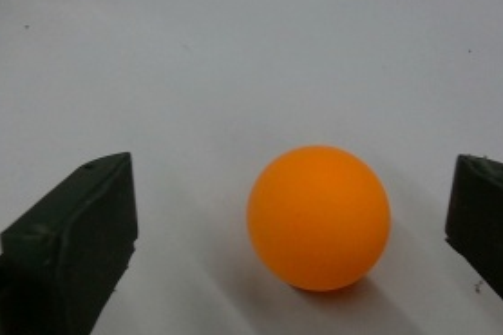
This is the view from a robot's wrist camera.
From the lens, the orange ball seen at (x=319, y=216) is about 9.5 centimeters away.
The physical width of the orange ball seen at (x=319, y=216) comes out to 3.8 centimeters.
